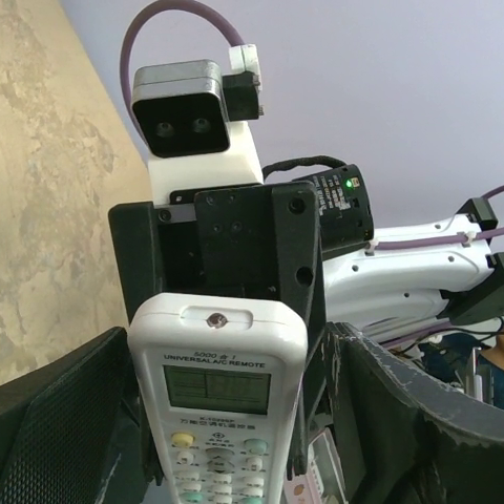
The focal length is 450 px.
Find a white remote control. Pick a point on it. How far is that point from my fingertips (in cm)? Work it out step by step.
Where the fingertips would meet: at (231, 330), depth ≈ 14.8 cm
White remote control: at (219, 347), depth ≈ 11.4 cm
Ahead = object depth - fingertip depth = 11.4 - 14.8 = -3.4 cm
Right of the fingertips ≈ -0.1 cm
Down from the fingertips ≈ -0.1 cm
Distance = sqrt(ahead^2 + right^2 + down^2) = sqrt((-3.4)^2 + (-0.1)^2 + (-0.1)^2) = 3.4 cm
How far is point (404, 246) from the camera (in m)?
0.396
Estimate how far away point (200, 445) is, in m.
0.154
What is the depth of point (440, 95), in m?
0.634
